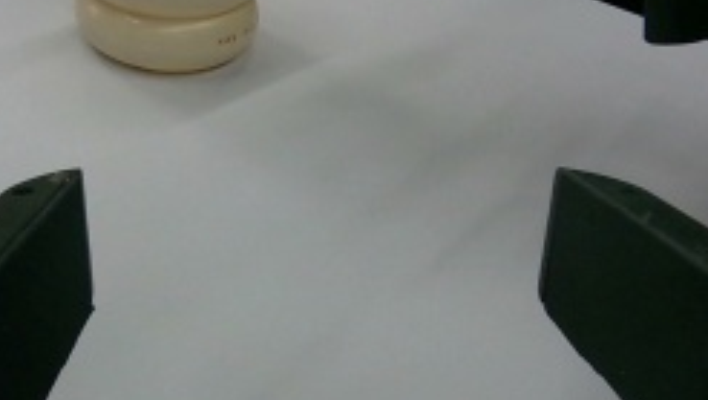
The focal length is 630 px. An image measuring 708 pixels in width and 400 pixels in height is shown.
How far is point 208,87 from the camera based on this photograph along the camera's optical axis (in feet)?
1.058

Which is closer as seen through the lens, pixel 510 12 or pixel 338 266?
pixel 338 266

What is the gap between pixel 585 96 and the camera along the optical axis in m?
0.402

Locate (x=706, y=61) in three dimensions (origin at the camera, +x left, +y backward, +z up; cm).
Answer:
(-24.7, -47.3, 9.9)

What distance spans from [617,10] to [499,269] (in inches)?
13.19

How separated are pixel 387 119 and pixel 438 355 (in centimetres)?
14.5

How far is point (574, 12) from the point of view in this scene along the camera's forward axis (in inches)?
19.55

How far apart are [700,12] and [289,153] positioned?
0.570 ft

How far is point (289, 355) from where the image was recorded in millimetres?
215

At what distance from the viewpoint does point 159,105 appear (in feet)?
0.989

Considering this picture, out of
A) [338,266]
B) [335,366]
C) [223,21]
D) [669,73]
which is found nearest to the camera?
[335,366]

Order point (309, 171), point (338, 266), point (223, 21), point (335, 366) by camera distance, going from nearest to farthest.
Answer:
1. point (335, 366)
2. point (338, 266)
3. point (309, 171)
4. point (223, 21)

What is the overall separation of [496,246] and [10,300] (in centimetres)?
23.5

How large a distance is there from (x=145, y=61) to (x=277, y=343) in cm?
17.3

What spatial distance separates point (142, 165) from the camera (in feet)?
0.876

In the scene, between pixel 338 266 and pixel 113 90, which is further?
pixel 113 90

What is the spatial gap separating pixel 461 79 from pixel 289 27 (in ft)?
0.368

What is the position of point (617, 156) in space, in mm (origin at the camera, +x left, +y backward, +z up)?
(-140, -357, 24)

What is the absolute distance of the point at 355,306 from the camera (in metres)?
0.239

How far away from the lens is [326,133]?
315 mm

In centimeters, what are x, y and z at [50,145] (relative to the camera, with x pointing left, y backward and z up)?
(13.5, -26.2, 2.4)

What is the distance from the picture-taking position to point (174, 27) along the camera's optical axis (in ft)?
0.990
